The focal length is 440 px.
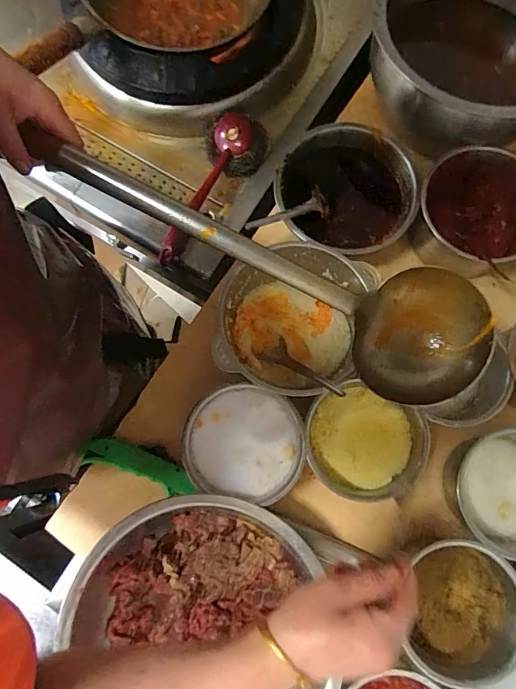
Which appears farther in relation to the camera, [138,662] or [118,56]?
[118,56]

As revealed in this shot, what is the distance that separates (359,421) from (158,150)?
21.82 inches

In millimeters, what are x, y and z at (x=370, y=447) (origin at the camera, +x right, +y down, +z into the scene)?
(130, 119, 505)

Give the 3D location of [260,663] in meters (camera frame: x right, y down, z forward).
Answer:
(0.002, 0.216, 0.294)

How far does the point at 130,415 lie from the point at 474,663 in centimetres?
47.9

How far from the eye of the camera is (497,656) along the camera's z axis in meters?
0.47

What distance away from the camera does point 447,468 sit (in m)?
0.54

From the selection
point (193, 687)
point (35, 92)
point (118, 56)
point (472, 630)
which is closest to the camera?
point (193, 687)

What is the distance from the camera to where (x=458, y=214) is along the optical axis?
60.4cm

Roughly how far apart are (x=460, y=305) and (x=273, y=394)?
0.22 meters

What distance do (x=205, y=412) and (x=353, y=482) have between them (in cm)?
19.2

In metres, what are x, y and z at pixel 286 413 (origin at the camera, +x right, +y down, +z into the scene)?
(0.033, 0.079, 0.501)

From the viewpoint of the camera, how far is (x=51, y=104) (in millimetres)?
371

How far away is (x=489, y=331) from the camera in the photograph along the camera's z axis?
14.39 inches

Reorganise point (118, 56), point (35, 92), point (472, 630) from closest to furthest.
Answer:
1. point (35, 92)
2. point (472, 630)
3. point (118, 56)

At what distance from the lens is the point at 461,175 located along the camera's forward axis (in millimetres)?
577

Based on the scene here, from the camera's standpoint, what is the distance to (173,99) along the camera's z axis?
70.3 centimetres

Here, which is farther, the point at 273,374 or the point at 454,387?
the point at 273,374

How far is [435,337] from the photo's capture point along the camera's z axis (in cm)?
39.8

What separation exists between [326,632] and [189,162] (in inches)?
26.92

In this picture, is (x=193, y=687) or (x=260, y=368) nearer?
(x=193, y=687)

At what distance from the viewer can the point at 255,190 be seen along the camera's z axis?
0.71 m

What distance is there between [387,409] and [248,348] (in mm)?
185
